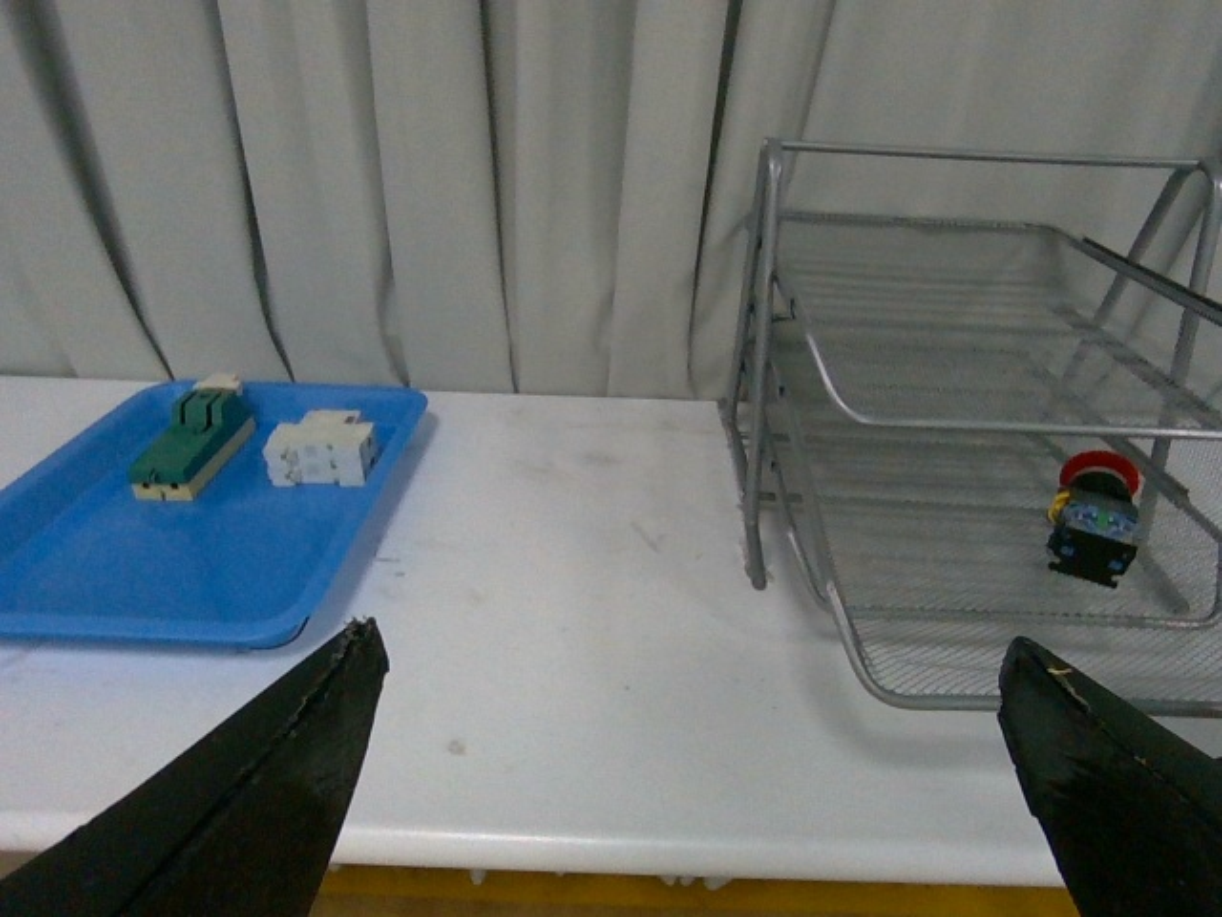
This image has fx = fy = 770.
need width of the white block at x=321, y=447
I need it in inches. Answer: Roughly 3.4 in.
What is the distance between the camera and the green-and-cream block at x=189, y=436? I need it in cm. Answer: Roughly 62.6 cm.
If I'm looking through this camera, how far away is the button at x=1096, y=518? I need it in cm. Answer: Roughly 38.9 cm.
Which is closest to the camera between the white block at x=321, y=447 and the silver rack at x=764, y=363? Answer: The silver rack.
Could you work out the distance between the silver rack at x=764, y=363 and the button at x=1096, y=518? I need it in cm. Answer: Roughly 21.5 cm.
